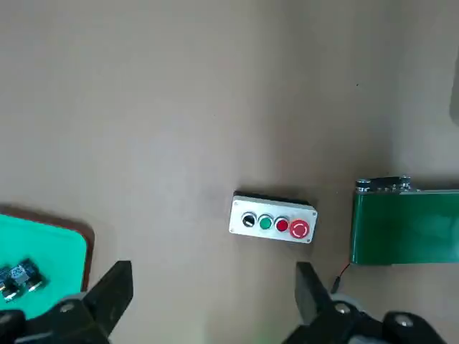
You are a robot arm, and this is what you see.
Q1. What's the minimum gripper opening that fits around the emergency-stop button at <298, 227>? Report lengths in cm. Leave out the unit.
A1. 3.6

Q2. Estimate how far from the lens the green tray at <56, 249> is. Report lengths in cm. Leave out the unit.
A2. 63.6

